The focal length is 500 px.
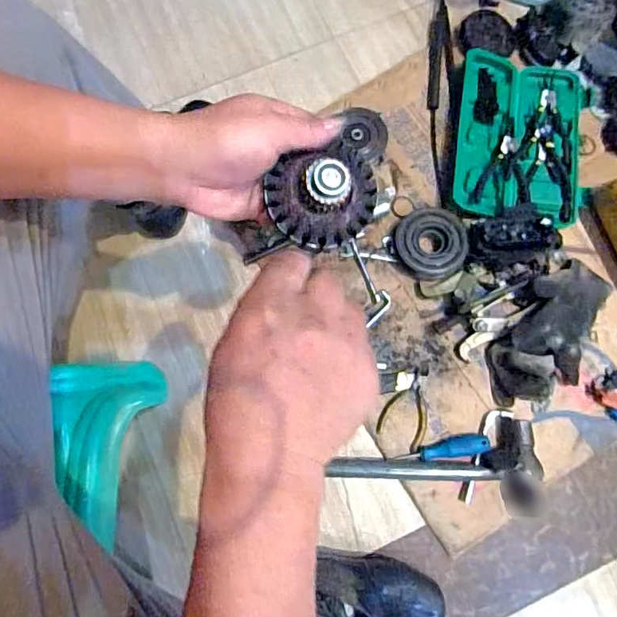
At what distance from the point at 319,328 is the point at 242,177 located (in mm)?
132

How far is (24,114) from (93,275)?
0.565 metres

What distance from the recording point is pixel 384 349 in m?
0.783

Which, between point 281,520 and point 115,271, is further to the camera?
point 115,271

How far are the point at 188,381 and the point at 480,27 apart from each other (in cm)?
80.5

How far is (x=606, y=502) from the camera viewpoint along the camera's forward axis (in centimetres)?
75.0

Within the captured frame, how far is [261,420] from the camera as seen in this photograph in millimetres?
233

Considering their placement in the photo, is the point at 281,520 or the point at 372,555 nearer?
the point at 281,520

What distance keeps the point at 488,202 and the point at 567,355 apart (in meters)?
0.267

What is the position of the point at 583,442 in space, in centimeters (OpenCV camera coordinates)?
(40.8, 19.8, 75.7)

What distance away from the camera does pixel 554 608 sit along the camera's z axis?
72.4cm

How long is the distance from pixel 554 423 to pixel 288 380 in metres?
0.662

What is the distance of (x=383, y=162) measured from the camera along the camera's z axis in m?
0.841

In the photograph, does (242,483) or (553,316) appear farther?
(553,316)

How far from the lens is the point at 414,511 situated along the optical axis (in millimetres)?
748

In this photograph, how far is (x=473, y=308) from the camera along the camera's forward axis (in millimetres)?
731

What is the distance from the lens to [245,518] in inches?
9.03

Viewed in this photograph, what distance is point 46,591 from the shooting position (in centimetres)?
35.9

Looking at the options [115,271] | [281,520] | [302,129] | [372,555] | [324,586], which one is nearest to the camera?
[281,520]

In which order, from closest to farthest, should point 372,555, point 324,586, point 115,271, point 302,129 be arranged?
point 302,129, point 324,586, point 372,555, point 115,271

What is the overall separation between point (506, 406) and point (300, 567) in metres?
0.599

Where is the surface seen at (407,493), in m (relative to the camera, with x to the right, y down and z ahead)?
(0.146, 0.271, 0.752)

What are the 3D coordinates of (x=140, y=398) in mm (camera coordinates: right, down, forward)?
(-235, 126, 703)
